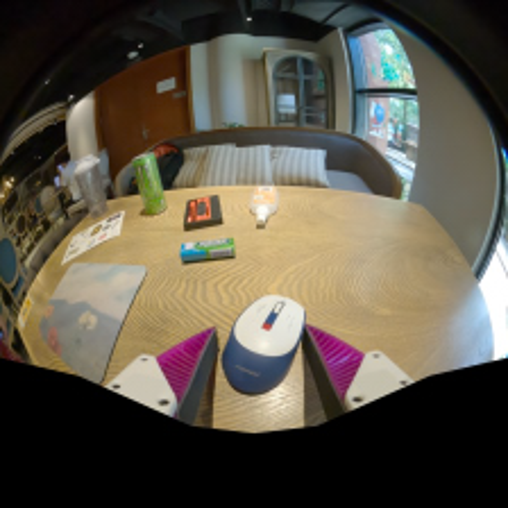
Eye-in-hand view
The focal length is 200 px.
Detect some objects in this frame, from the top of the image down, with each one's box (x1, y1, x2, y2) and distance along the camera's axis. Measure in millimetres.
- gray sofa: [116, 127, 401, 197]; 1159 mm
- striped pillow: [197, 145, 272, 186]; 1118 mm
- striped pillow: [172, 145, 215, 188]; 1219 mm
- striped pillow: [272, 147, 331, 188]; 1069 mm
- green can: [132, 152, 168, 215]; 379 mm
- clear plastic bottle: [249, 186, 279, 227]; 389 mm
- black and red cassette: [184, 195, 222, 231]; 390 mm
- white sticker sheet: [61, 211, 125, 265]; 421 mm

